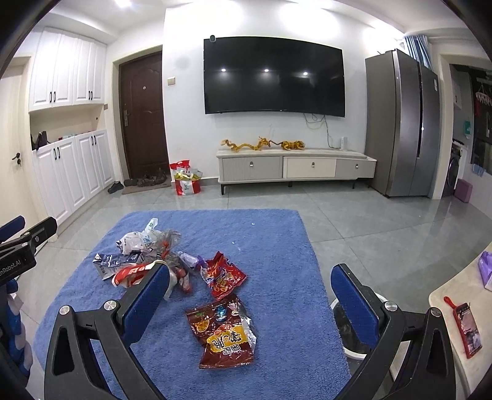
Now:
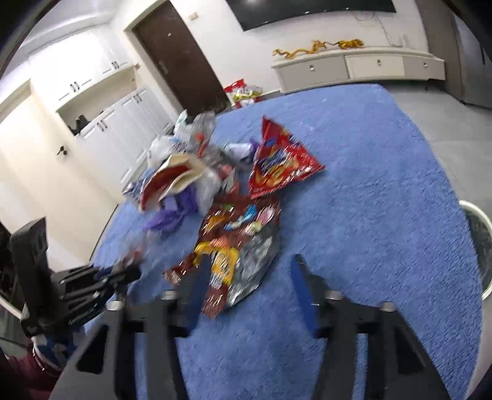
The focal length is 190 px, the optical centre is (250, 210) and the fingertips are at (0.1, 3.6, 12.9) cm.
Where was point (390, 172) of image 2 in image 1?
[284, 286]
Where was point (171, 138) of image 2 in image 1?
[142, 235]
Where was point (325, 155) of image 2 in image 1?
[245, 272]
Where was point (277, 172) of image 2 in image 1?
[223, 283]
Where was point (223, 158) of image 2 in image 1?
[180, 264]
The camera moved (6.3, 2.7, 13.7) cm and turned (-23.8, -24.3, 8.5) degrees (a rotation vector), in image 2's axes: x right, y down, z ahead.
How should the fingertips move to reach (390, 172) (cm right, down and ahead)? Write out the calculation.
In image 1: (284, 286)
Lens distortion: too large to triangulate
Estimated depth ~ 15.3 cm
Right of the camera ~ 14.3 cm
Down from the camera ~ -3.9 cm
From the fingertips = (right, down, depth) - fingertips = (14.3, -3.9, 15.3) - (0.1, 3.6, 12.9) = (14.2, -7.5, 2.4) cm
Would the fingertips close on that exact spot? no
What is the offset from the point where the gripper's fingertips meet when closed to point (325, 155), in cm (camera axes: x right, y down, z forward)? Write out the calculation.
In image 1: (245, 272)
Lens distortion: too large to triangulate
Estimated depth ~ 20.8 cm
Right of the camera ~ 9.0 cm
Down from the camera ~ -6.5 cm
From the fingertips = (right, down, depth) - fingertips = (9.0, -6.5, 20.8) - (0.1, 3.6, 12.9) = (8.9, -10.1, 7.9) cm
Would the fingertips close on that exact spot? no
